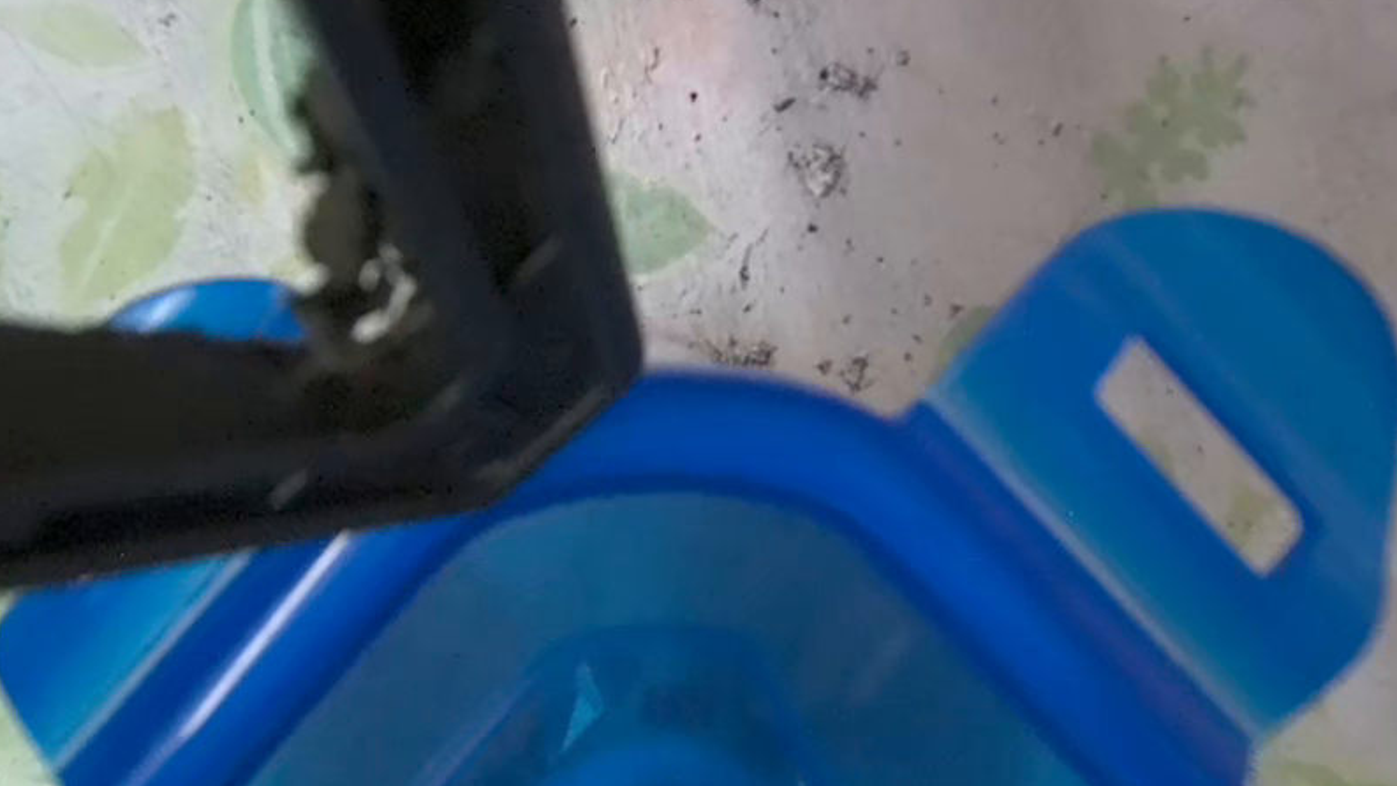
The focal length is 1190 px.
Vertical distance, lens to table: 8.9 in
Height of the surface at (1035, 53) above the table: 0.0 in
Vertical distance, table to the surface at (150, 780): 5.6 in
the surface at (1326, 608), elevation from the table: 5.5 in
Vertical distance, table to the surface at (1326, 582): 5.5 in
